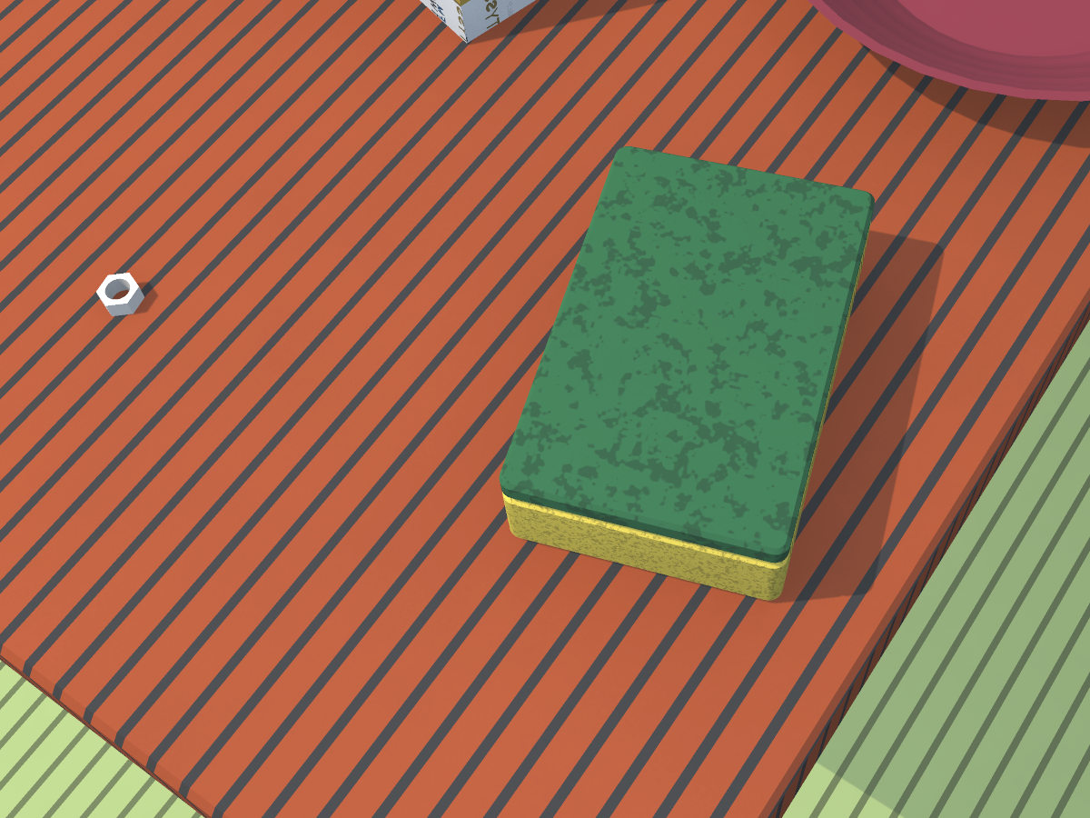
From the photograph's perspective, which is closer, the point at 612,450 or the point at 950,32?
the point at 612,450

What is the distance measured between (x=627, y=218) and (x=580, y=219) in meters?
0.037

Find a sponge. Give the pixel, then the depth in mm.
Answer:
(689, 371), 320 mm

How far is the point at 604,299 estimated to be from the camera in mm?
331

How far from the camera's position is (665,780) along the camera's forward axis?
302 millimetres

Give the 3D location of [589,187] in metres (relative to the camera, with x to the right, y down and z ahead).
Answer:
(0.012, -0.058, 0.383)

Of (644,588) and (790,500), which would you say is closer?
(790,500)

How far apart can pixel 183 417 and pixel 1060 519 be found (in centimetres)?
99.8

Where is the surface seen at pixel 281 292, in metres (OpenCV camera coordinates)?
(-0.068, -0.030, 0.373)

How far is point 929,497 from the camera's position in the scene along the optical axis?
330 mm

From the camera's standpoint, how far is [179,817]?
1.132 metres

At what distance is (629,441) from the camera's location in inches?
12.30

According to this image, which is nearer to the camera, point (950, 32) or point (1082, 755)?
point (950, 32)

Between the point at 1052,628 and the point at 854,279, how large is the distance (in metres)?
0.916

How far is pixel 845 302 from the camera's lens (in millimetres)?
326

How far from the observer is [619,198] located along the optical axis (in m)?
0.346

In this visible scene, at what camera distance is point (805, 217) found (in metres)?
0.339

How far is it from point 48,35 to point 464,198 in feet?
0.466
